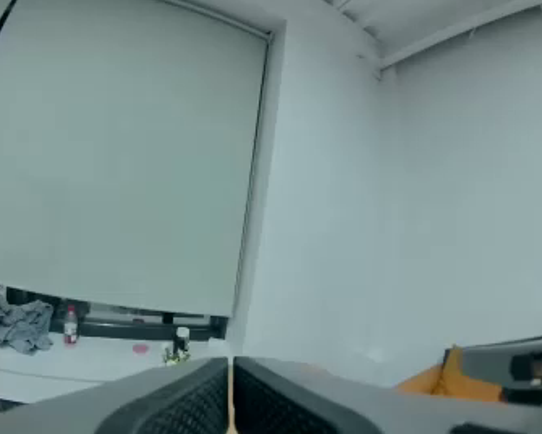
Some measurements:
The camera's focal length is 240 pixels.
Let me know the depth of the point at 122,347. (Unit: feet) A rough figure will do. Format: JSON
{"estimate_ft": 3}

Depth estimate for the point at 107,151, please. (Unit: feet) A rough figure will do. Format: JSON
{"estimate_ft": 4}

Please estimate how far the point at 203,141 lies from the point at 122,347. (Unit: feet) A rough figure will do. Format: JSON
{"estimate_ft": 4}

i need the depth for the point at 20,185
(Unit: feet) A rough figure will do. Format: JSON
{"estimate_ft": 3}

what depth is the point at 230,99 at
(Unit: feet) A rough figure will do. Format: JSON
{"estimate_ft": 5}

